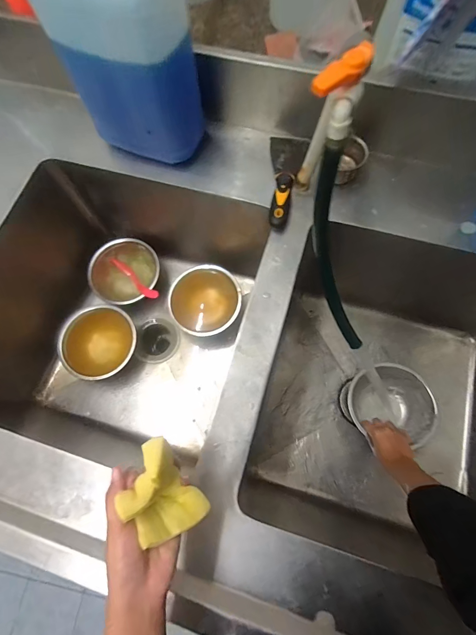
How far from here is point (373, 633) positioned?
36.3cm

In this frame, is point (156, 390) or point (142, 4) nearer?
point (142, 4)

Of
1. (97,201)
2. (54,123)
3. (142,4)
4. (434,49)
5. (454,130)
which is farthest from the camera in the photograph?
(97,201)

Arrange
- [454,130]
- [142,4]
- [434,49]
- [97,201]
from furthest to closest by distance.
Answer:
[97,201]
[454,130]
[434,49]
[142,4]

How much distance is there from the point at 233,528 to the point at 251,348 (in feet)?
0.75

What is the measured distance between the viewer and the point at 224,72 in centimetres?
54.1

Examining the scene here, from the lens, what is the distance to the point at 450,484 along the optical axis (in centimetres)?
63.6

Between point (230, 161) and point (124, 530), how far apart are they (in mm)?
565

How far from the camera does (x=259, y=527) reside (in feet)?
1.25

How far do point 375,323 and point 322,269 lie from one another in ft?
1.21

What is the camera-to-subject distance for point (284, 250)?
50.2 centimetres

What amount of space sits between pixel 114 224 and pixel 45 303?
246mm

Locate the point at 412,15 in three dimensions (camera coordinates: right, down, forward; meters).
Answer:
(0.226, -0.391, 0.404)

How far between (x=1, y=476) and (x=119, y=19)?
58.6 centimetres

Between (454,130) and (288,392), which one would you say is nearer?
(454,130)

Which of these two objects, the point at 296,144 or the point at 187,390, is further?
the point at 187,390

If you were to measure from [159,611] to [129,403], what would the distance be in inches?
19.91

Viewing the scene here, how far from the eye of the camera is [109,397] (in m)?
0.73

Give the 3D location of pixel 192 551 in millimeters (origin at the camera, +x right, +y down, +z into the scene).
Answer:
(-55, 282, 376)

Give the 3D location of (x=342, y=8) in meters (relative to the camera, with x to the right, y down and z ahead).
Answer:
(0.200, -0.588, 0.592)

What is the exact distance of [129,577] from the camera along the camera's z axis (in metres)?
0.26

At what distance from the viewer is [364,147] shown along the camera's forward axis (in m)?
0.51

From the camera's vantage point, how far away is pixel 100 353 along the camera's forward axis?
74.6cm
